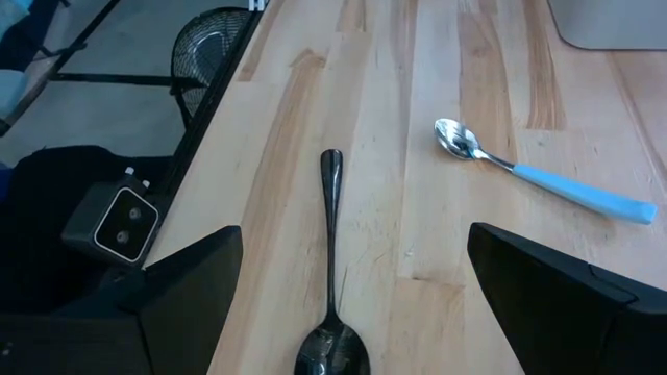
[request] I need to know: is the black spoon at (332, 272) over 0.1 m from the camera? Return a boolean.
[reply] True
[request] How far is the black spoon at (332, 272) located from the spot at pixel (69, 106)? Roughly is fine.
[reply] 1.9 m.
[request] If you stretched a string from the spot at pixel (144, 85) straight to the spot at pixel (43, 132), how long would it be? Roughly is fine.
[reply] 0.5 m.
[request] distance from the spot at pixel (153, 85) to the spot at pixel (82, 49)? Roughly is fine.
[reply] 0.7 m.
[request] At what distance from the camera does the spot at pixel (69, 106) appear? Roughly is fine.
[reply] 1.6 m.
